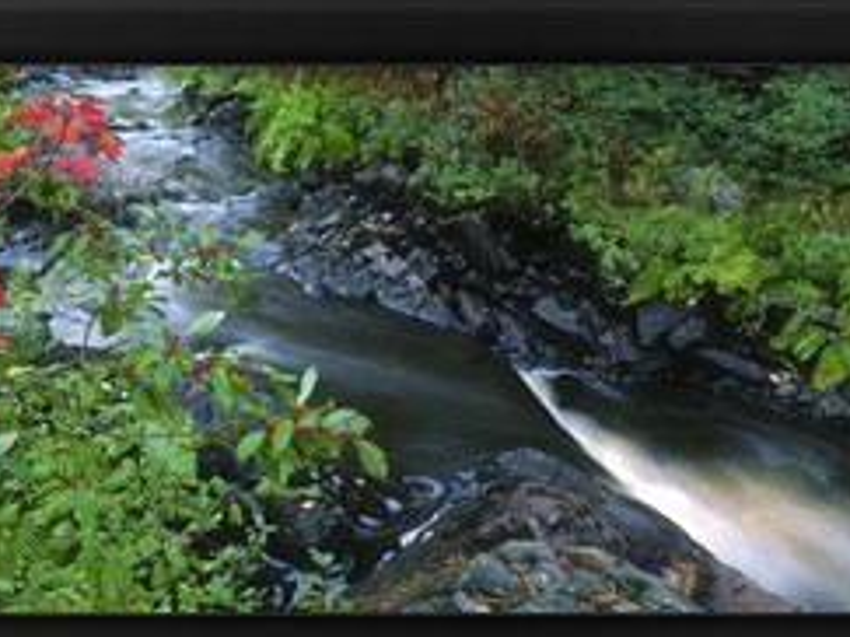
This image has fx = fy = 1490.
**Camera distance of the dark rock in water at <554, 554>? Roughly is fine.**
4.9 meters.

